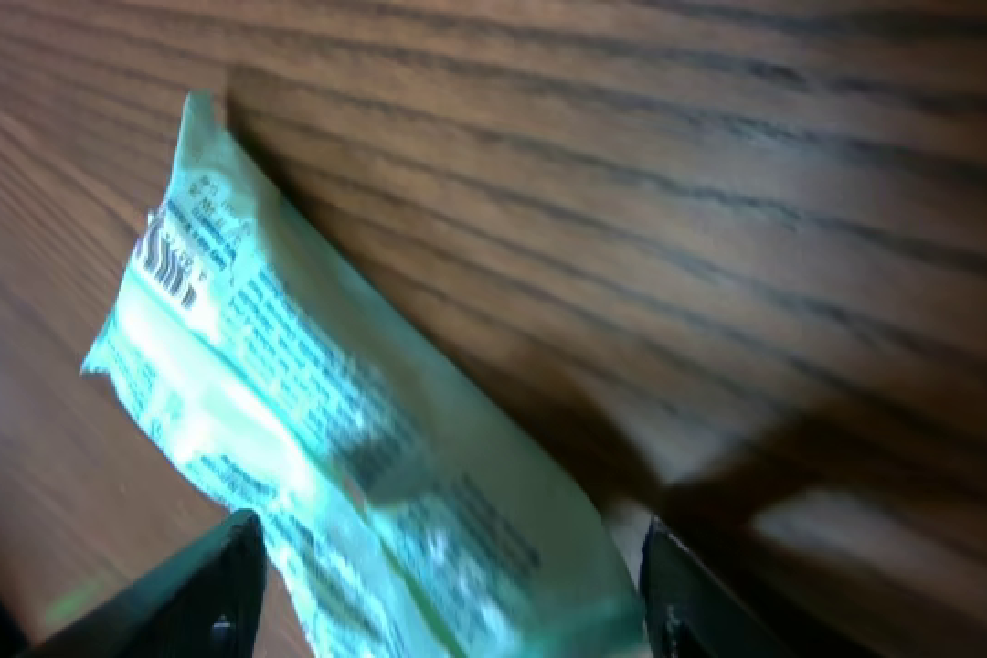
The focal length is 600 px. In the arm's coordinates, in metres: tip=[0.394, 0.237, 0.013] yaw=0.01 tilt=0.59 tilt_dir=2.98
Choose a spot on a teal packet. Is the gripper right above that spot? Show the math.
Teal packet: at (445, 556)
Where the gripper would land: (448, 543)
Gap right in the image ≈ 0.001 m
Gap up in the image ≈ 0.001 m
Image right, in the arm's axes = (cos(yaw), sin(yaw)) = (cos(0.01), sin(0.01)) = (1.000, 0.010)
Image up, in the arm's axes = (-sin(yaw), cos(yaw)) = (-0.010, 1.000)
Move = gap right × image right + gap up × image up = 0.001 × (1.000, 0.010) + 0.001 × (-0.010, 1.000) = (0.001, 0.001) m
Target = tip + move = (0.394, 0.237) + (0.001, 0.001) = (0.395, 0.238) m
Distance to move = √(0.001² + 0.001²) = 0.001 m
Lined up (within 0.02 m)? 0.001 < 0.02, so yes
